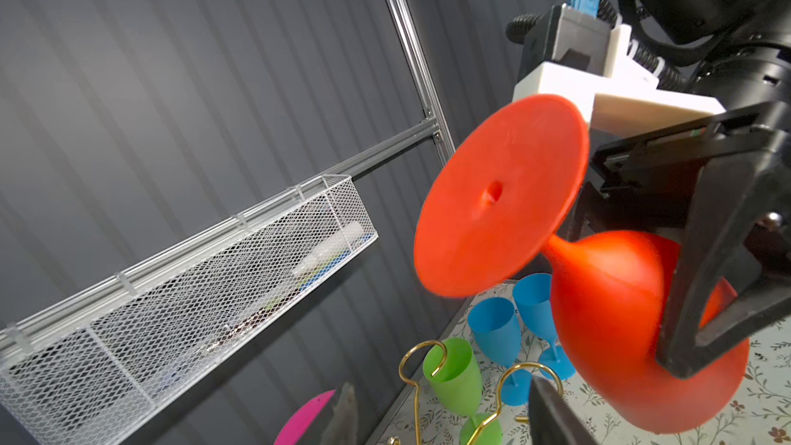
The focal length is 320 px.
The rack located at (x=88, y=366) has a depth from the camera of 28.2 cm.
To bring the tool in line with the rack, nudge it left.
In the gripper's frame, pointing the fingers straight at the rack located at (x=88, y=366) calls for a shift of 31.1 cm left and 15.0 cm down.
